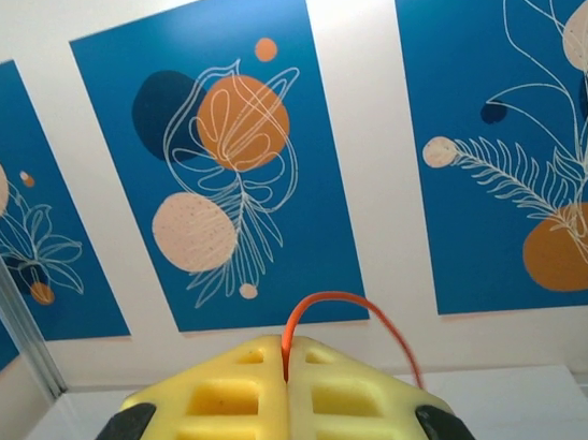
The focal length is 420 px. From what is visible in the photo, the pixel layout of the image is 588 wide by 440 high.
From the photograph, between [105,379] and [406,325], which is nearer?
[406,325]

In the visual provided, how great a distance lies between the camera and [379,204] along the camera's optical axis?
28.25 inches

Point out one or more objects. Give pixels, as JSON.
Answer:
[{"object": "orange cable", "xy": [335, 296]}]

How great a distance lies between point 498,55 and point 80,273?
2.916 ft

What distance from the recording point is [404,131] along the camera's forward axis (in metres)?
0.661

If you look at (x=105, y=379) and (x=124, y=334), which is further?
(x=105, y=379)

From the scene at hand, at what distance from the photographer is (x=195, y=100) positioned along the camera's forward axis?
70.1cm

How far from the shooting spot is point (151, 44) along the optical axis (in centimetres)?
67.5

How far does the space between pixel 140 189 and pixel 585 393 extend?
0.864 metres

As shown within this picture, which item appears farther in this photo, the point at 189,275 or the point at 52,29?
the point at 189,275

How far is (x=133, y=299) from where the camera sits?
909mm

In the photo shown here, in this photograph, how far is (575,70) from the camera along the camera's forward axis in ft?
1.920

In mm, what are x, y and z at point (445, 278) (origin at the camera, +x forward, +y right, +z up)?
(754, 266, -103)

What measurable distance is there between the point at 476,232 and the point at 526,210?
80 mm

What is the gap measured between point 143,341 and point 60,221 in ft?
1.062

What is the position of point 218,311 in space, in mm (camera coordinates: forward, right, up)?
(880, -157, -191)

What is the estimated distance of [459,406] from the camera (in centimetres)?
75.0

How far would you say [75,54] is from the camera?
704 mm
